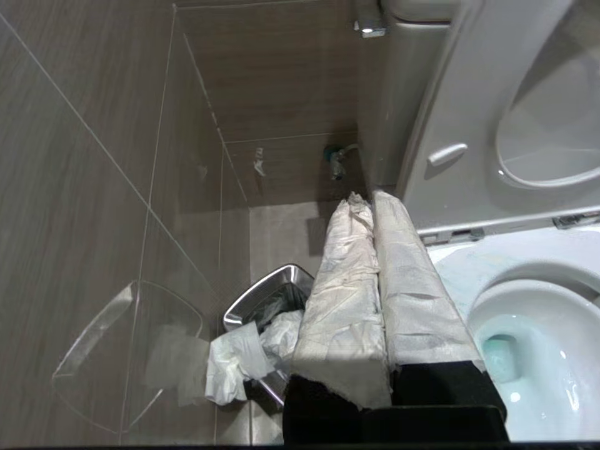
Find the bin and give the pixel.
x=270, y=300
Do you think the bowl or point x=100, y=342 is closer to the camera? Tell me briefly.
Point x=100, y=342, it seems.
